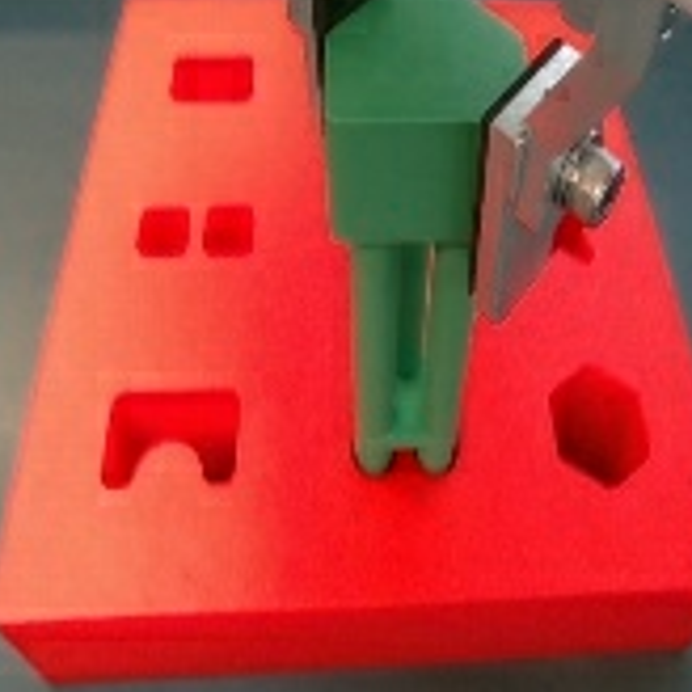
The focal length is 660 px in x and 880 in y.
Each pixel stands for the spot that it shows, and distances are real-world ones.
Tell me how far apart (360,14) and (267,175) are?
0.460ft

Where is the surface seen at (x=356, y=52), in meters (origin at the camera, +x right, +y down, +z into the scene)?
(0.002, -0.043, 0.128)

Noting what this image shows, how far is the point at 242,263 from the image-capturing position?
25.0 centimetres

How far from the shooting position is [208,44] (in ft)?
1.00

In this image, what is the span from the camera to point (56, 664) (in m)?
0.22

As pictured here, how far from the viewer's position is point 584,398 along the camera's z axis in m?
0.24

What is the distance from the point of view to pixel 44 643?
206mm

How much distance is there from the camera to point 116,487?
0.22 m

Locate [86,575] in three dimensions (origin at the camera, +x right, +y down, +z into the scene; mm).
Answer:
(-76, 51, 198)

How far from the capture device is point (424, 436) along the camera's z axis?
0.661 feet

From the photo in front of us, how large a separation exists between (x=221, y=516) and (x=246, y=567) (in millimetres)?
15

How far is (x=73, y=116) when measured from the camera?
0.35m

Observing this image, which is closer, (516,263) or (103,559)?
(516,263)

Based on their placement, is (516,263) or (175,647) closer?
(516,263)

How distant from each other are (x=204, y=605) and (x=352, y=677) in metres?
0.07

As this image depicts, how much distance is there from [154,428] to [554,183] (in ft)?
0.55

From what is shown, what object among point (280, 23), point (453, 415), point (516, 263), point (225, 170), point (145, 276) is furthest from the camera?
point (280, 23)

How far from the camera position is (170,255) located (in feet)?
0.90

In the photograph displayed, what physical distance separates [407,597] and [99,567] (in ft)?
0.30

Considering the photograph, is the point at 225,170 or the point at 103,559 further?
the point at 225,170

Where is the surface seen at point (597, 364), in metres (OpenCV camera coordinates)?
(0.091, 0.005, 0.233)

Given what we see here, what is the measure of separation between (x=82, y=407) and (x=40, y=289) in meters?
0.10

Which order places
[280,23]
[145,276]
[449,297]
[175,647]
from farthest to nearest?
[280,23]
[145,276]
[175,647]
[449,297]
